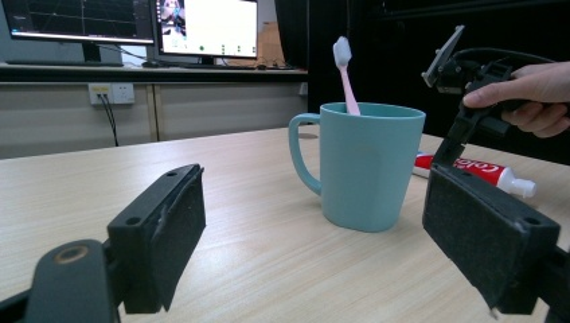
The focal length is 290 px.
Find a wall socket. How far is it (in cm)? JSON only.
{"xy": [112, 92], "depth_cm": 126.4}
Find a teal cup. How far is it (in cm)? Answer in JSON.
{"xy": [366, 167], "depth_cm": 22.8}
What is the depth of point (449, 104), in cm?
123.3
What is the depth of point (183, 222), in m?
0.084
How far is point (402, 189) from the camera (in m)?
0.243
